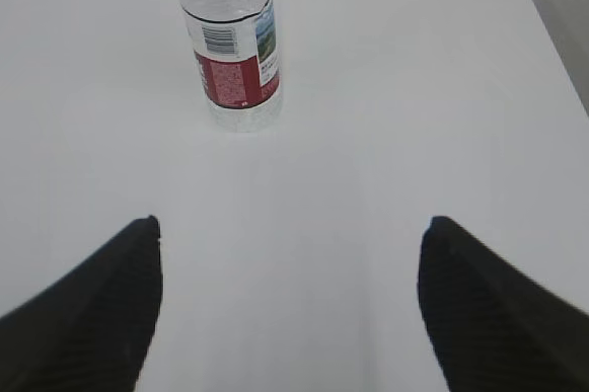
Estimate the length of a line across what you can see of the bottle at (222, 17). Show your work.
Physical span ~ 5.9 cm
Edges: (185, 21), (273, 12)
Span in pixels = sqrt((273 - 185)**2 + (21 - 12)**2) = 88 px
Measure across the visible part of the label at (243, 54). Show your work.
Physical span ~ 5.8 cm
Edges: (198, 63), (275, 49)
Span in pixels = sqrt((275 - 198)**2 + (63 - 49)**2) = 78 px
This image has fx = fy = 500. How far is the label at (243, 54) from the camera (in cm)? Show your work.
Depth = focal length * physical span / span in pixels = 500 * 5.8 / 78 = 37.2 cm
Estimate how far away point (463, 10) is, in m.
0.512
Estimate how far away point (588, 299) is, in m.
0.332
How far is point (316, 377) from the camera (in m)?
0.306
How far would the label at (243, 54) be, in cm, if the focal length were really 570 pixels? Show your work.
Depth = focal length * physical span / span in pixels = 570 * 5.8 / 78 = 42.4 cm
